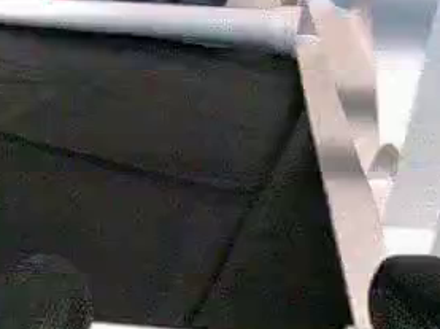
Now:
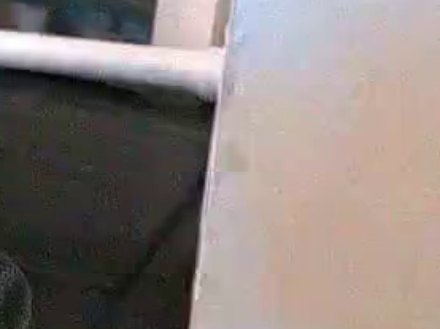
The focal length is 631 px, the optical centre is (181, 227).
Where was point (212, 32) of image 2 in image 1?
out of view
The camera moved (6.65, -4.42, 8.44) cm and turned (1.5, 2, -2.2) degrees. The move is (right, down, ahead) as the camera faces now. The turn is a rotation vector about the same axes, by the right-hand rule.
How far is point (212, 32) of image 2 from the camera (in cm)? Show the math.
In image 1: out of view, so can't triangulate
Estimated depth ~ 64.3 cm
